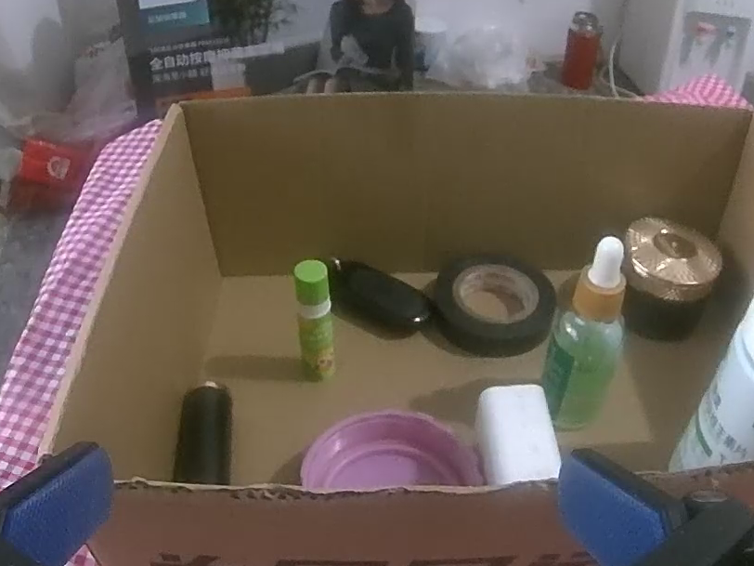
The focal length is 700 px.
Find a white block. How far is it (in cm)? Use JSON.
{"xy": [515, 444], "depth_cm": 24.7}
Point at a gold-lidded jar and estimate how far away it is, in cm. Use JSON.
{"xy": [673, 277], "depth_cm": 31.5}
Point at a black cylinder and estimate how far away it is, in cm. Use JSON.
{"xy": [204, 444], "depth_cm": 28.2}
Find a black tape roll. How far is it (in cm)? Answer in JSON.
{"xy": [497, 305], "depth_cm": 35.9}
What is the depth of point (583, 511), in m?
0.117
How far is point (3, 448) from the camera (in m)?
0.300
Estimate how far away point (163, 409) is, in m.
0.273
